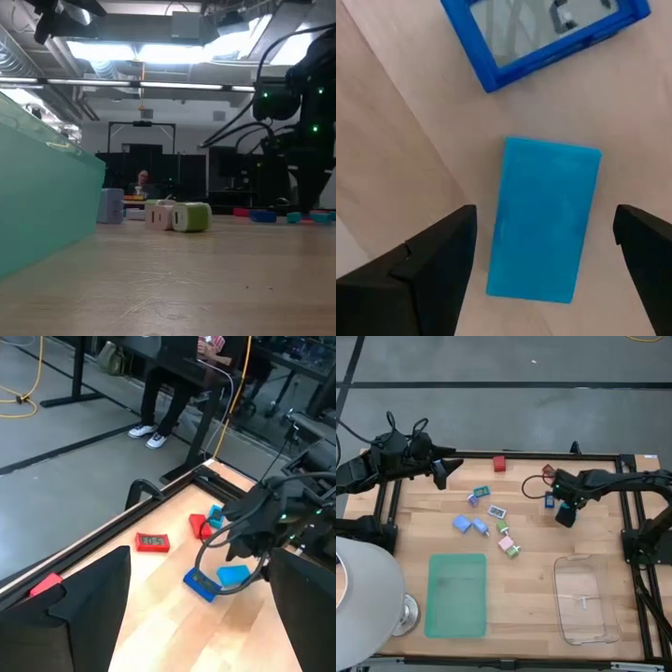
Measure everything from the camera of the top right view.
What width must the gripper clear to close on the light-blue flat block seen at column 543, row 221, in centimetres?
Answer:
About 3.4 centimetres across.
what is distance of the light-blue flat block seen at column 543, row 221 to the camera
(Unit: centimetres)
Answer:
The depth is 11.1 centimetres.
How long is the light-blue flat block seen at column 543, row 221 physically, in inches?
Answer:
2.4 inches, roughly.
